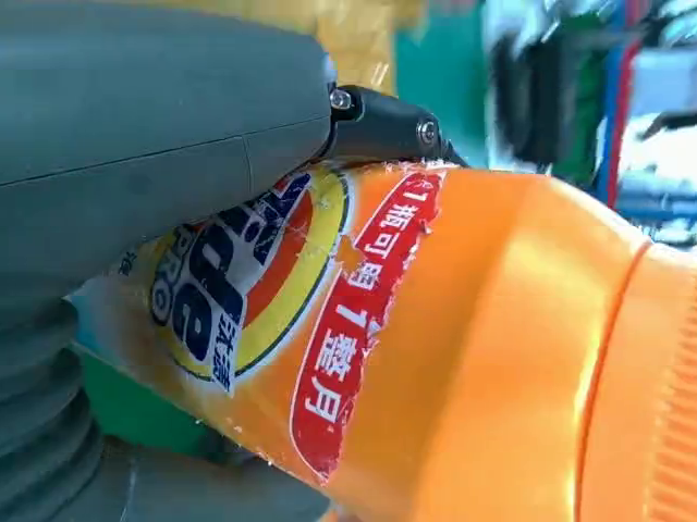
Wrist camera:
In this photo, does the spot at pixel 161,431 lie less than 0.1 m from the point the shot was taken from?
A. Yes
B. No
B.
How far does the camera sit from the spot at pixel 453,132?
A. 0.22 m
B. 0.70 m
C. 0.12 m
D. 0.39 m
B.
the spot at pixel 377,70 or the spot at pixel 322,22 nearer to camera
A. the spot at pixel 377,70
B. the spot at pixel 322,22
B.
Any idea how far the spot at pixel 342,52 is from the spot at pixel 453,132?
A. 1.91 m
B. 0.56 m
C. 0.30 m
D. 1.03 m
C.
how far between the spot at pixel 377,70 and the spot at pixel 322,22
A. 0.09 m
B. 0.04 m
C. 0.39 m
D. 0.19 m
A.
